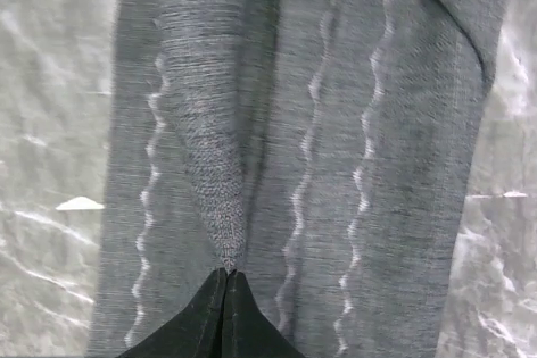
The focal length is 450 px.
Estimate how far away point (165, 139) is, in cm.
19.5
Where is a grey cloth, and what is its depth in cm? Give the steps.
Location: (298, 98)
Edges: (110, 141), (469, 169)
Apparent size = sqrt((469 - 110)**2 + (169 - 141)**2) = 360 px
True size ~ 15.1 cm
Depth = focal length * true size / apparent size = 450 * 15.1 / 360 = 18.9 cm
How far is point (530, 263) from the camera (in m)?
0.199
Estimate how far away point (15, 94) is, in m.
0.202
